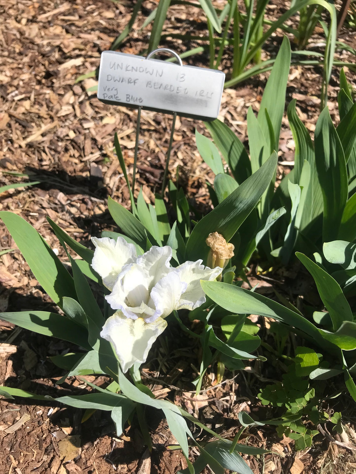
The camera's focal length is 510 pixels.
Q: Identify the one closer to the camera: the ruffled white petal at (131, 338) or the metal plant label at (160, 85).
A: the ruffled white petal
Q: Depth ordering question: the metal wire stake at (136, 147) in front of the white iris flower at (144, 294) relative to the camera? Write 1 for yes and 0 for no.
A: 0
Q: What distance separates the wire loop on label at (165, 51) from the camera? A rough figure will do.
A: Maybe 40 cm.
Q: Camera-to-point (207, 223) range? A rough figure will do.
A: 35 cm or so.
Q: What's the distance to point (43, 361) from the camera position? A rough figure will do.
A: 39 cm or so.
